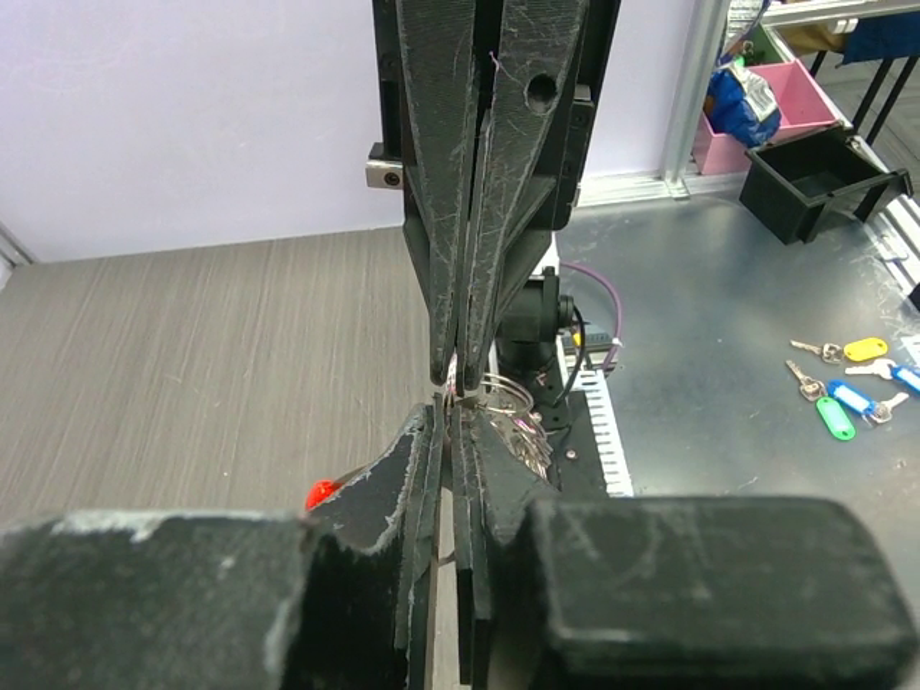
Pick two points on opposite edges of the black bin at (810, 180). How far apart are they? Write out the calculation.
True size ≈ 17.0 cm
Edge pixels: (747, 205), (876, 166)
Size in the image = √((876 - 747)² + (205 - 166)²) = 135 px
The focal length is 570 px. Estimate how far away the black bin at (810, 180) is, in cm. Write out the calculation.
Depth = focal length × true size / size in the image = 570 × 17.0 / 135 = 71.8 cm
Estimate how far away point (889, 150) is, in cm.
202.0
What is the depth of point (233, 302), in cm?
76.7
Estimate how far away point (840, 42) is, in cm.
111.6
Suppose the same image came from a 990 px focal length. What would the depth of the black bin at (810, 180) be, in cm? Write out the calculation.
Depth = focal length × true size / size in the image = 990 × 17.0 / 135 = 124.7 cm
